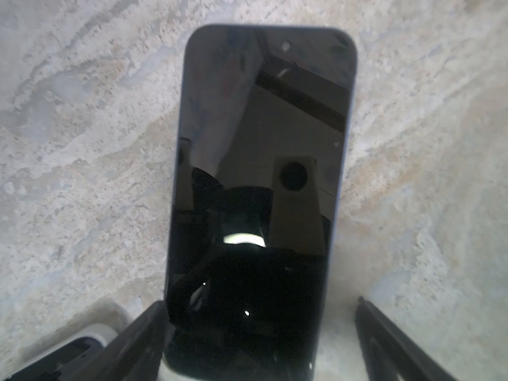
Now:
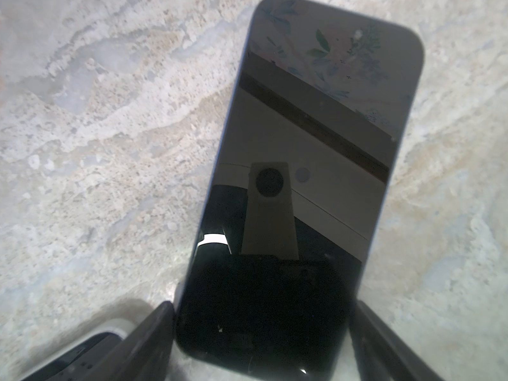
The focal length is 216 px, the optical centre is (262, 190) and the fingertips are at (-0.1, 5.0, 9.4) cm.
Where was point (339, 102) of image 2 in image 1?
[278, 121]
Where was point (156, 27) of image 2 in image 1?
[103, 57]
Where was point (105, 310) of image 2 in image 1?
[77, 318]
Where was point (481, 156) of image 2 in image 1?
[428, 169]
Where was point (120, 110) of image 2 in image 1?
[77, 138]
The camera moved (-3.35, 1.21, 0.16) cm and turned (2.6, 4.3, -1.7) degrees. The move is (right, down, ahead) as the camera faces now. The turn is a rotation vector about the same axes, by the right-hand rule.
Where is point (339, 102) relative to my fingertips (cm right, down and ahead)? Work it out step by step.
In image 1: (278, 121)
Lens distortion: small
Corrected for the turn = (278, 121) rotated by (-2.6, -4.3, 1.7) degrees = (264, 132)
Parallax in x = 264 - 339 = -75 px
Pixels from centre = 264 - 262 = 2 px
Depth = (focal length · move right - pixels from centre · move ahead) / parallax = (216 · (-3.35) - 2 · 0.16) / (-75) = (-723.6 - 0.32) / (-75) = -723.92 / (-75) = 9.7 cm
Right of the camera ≈ 3.5 cm
Down from the camera ≈ -3.7 cm
From the fingertips = (right, down, depth) - fingertips = (3.5, -3.7, 9.7) - (-0.1, 5.0, 9.4) = (3.6, -8.7, 0.3) cm
Between the fingers? no
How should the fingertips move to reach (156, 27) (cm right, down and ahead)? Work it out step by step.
In image 1: (103, 57)
Lens distortion: small
Corrected for the turn = (103, 57) rotated by (-2.6, -4.3, 1.7) degrees = (86, 58)
Parallax in x = 86 - 156 = -70 px
Pixels from centre = 86 - 262 = -176 px
Depth = (focal length · move right - pixels from centre · move ahead) / parallax = (216 · (-3.35) - (-176) · 0.16) / (-70) = (-723.6 - (-28.16)) / (-70) = -695.44 / (-70) = 9.9 cm
Right of the camera ≈ -4.9 cm
Down from the camera ≈ -7.1 cm
From the fingertips = (right, down, depth) - fingertips = (-4.9, -7.1, 9.9) - (-0.1, 5.0, 9.4) = (-4.8, -12.1, 0.5) cm
Between the fingers? no
